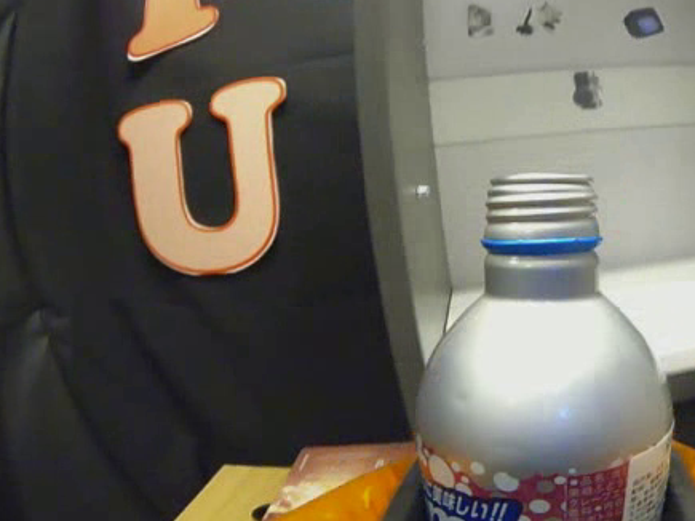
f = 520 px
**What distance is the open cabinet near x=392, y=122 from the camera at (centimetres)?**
24.9 cm

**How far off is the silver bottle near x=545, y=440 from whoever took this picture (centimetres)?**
9.1 cm

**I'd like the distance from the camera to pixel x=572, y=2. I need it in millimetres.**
474 mm

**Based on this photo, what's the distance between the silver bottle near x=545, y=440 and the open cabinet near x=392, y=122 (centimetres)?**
19.9 cm

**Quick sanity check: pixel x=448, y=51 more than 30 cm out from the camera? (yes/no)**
Yes

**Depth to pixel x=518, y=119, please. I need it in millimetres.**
505 mm

